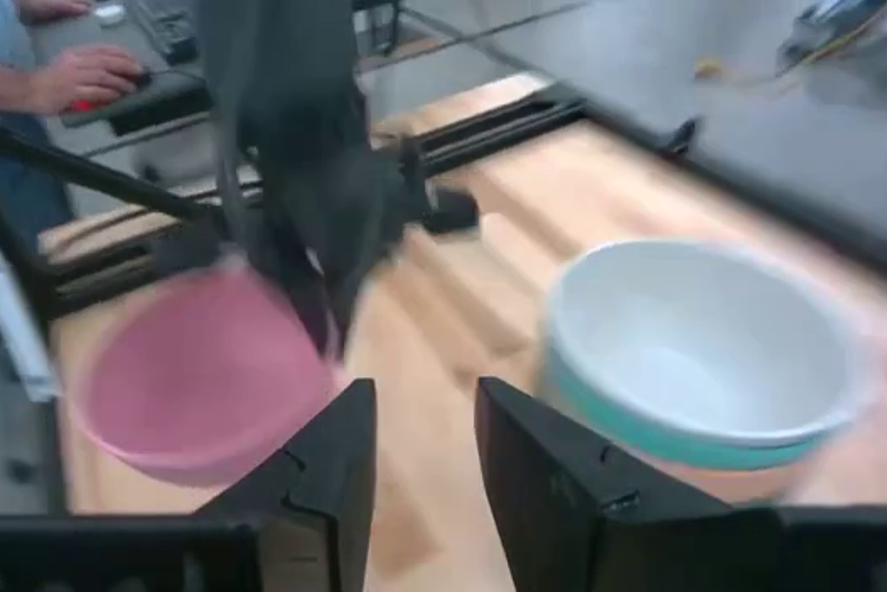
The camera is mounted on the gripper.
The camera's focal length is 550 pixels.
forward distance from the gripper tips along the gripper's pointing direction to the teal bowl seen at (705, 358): 8 inches
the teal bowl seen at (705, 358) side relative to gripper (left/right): right
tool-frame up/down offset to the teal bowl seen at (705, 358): down 4 inches
